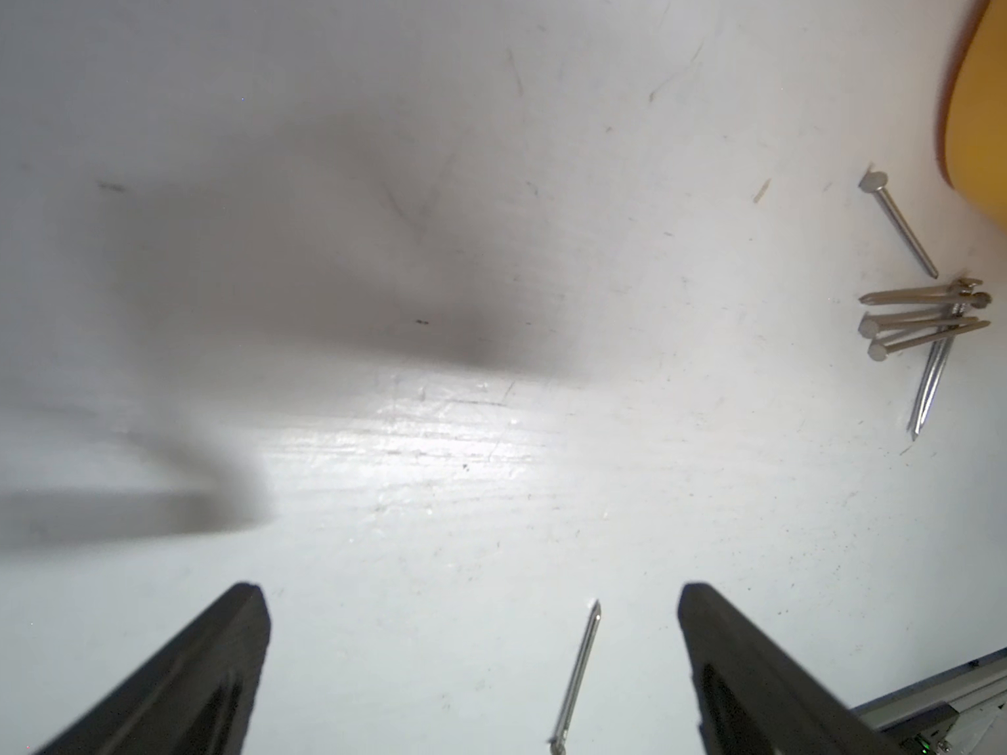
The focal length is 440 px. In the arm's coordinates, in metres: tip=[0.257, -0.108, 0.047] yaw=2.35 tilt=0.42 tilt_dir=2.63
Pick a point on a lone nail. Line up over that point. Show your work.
Lone nail: pixel (579, 675)
Where the gripper would land: (427, 497)
Gap right in the image ≈ 0.060 m
Gap up in the image ≈ -0.101 m
Image right, in the arm's axes = (cos(yaw), sin(yaw)) = (cos(2.35), sin(2.35)) = (-0.703, 0.711)
Image up, in the arm's axes = (-sin(yaw), cos(yaw)) = (-0.711, -0.703)
Move = gap right · image right + gap up · image up = 0.060 · (-0.703, 0.711) + (-0.101) · (-0.711, -0.703) = (0.030, 0.114) m
New position = tip + move = (0.257, -0.108) + (0.030, 0.114) = (0.287, 0.006) m
Length of the move = √(0.030² + 0.114²) = 0.118 m
Lined up before the move (within 0.02 m)? 0.118 ≥ 0.02, so no
